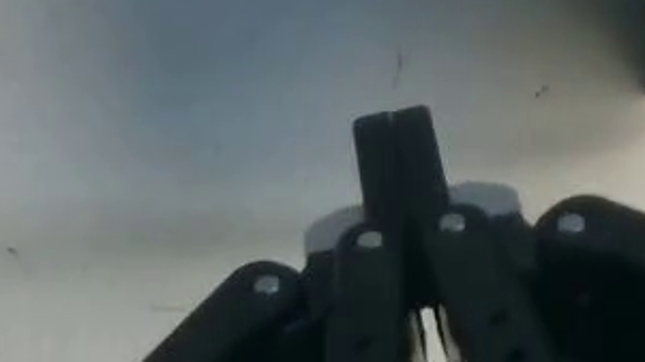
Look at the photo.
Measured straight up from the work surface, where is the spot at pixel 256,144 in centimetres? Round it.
Around 0 cm
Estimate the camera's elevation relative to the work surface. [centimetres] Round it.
Around 39 cm
